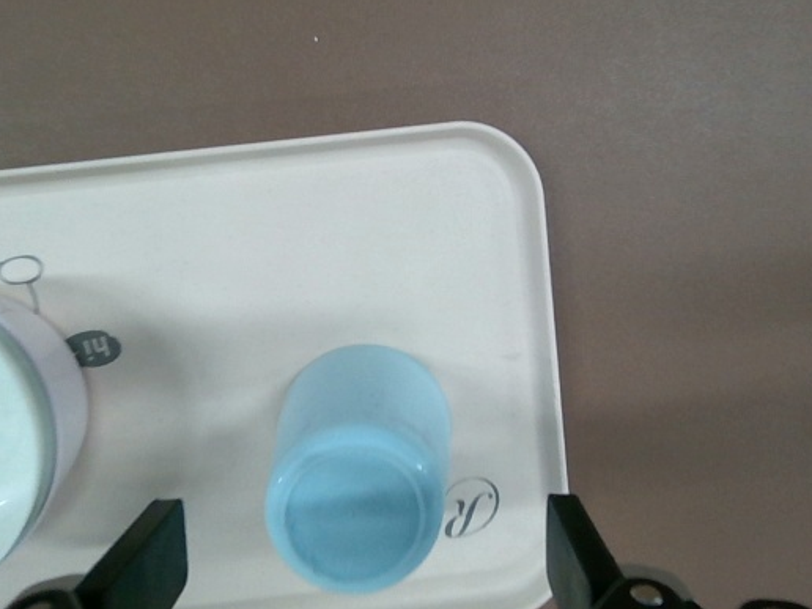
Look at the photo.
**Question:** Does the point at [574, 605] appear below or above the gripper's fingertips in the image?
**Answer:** below

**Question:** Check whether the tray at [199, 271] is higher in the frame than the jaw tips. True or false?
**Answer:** true

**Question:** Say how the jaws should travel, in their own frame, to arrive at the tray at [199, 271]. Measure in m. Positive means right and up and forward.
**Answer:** [-0.079, 0.056, 0.101]

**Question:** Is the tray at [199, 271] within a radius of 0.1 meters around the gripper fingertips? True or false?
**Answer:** false

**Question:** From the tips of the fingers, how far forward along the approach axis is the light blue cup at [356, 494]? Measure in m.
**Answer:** 0.019

